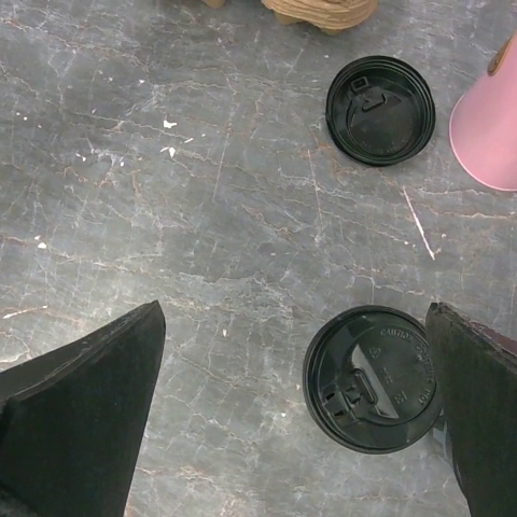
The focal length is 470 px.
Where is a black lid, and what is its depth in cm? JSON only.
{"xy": [373, 403], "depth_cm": 27.7}
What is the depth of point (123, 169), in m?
0.389
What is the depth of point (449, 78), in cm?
43.2
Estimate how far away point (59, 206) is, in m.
0.378
